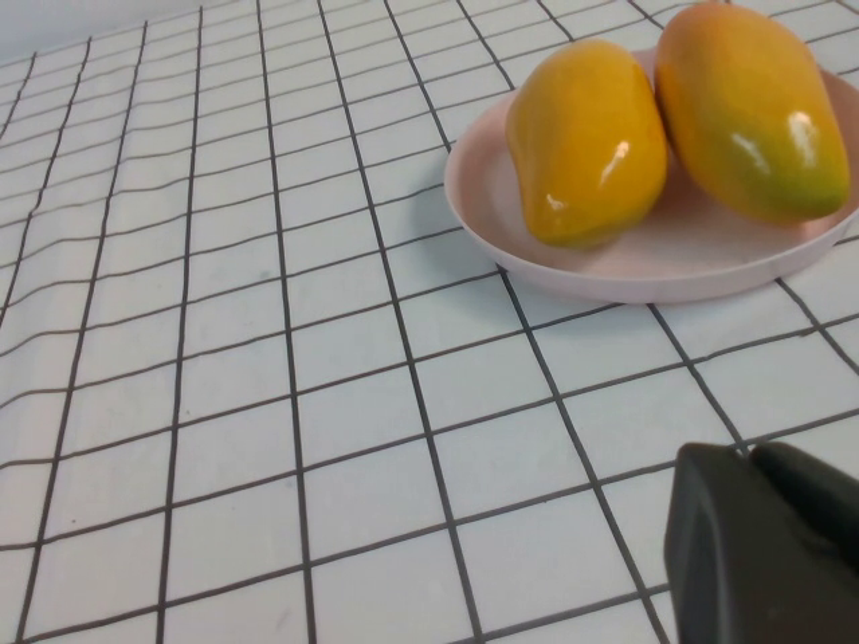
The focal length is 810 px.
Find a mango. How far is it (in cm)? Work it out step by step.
Position in the image: (585, 134)
Endpoints: (513, 160), (661, 127)
Span in pixels = sqrt((661 - 513)**2 + (160 - 127)**2) = 152 px
Real span ~ 6.1 cm
Depth = focal length * real span / span in pixels = 810 * 6.1 / 152 = 32.5 cm
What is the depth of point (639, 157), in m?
0.312
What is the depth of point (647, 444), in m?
0.271
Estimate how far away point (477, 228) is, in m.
0.356
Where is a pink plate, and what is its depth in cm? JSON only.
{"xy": [693, 251], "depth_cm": 33.3}
